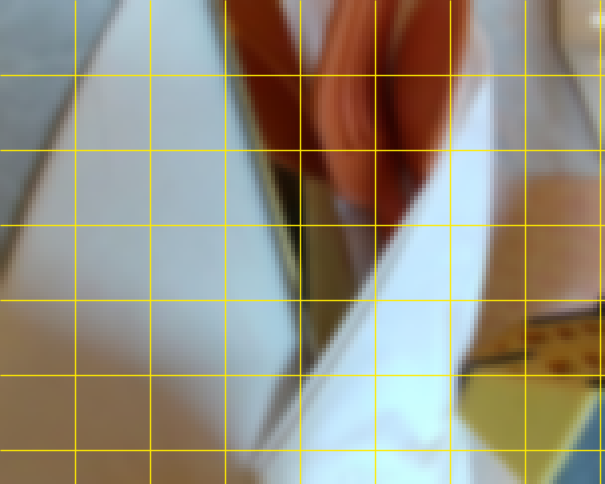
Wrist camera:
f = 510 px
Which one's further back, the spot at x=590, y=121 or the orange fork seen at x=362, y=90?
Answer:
spot at x=590, y=121
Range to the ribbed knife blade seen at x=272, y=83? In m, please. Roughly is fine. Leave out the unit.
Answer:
0.08
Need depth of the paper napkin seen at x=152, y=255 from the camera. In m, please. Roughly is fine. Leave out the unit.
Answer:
0.07
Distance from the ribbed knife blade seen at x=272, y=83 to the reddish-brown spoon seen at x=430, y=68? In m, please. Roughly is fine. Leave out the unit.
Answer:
0.03
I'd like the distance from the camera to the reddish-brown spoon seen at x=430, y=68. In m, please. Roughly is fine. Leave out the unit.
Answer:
0.08
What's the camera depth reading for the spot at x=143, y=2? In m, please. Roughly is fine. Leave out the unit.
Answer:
0.06
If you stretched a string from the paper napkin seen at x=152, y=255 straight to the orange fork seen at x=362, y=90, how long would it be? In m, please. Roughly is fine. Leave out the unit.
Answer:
0.04
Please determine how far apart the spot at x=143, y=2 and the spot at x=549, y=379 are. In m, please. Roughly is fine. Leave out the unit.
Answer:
0.12
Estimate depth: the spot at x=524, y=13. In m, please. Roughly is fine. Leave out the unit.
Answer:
0.16
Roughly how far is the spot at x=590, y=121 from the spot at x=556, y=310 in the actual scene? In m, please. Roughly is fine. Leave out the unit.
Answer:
0.12
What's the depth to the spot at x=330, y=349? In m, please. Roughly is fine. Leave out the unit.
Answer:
0.09
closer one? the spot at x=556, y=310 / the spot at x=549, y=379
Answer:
spot at x=549, y=379
